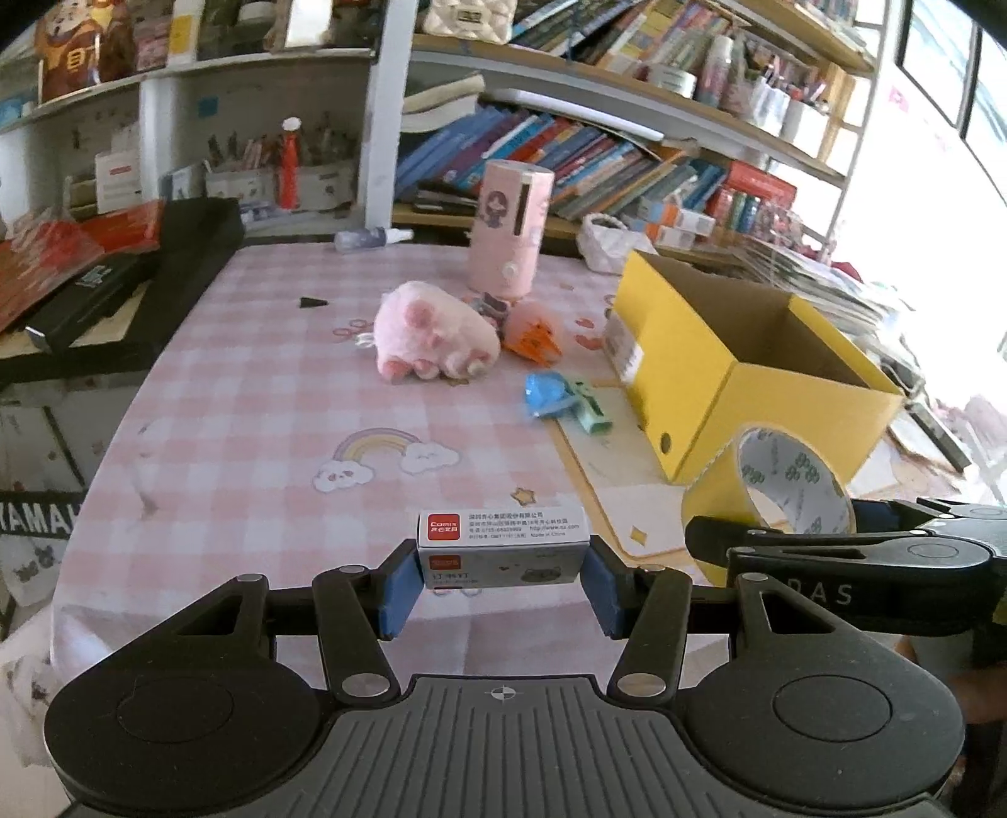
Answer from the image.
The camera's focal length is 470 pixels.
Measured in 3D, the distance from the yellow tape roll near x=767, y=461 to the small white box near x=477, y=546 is 0.181 metres.
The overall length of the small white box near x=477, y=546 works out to 0.048 metres.
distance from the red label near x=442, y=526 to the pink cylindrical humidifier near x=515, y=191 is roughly 0.450 metres
